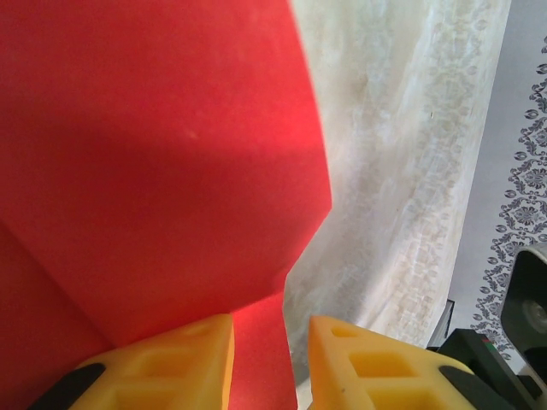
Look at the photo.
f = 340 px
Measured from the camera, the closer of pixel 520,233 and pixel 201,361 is pixel 201,361.
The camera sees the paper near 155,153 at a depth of 7cm.
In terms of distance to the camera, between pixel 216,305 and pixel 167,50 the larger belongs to pixel 216,305.
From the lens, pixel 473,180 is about 53cm away.
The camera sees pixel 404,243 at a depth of 25cm.
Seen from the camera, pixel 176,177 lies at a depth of 7cm.
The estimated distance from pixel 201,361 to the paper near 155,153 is 4cm.
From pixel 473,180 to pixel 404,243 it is 37cm.
